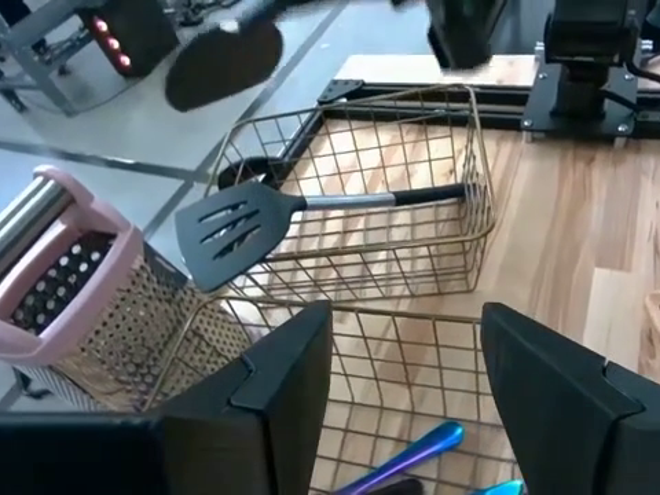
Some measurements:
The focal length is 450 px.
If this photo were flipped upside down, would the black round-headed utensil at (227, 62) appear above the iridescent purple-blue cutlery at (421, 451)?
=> No
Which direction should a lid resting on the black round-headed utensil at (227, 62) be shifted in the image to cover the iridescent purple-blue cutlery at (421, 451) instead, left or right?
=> Right
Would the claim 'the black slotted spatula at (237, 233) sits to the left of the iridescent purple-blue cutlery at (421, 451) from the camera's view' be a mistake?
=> No
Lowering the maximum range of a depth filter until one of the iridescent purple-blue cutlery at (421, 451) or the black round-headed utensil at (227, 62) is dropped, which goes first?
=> The iridescent purple-blue cutlery
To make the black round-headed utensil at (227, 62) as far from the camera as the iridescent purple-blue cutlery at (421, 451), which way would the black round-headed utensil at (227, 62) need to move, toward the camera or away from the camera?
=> Away from the camera
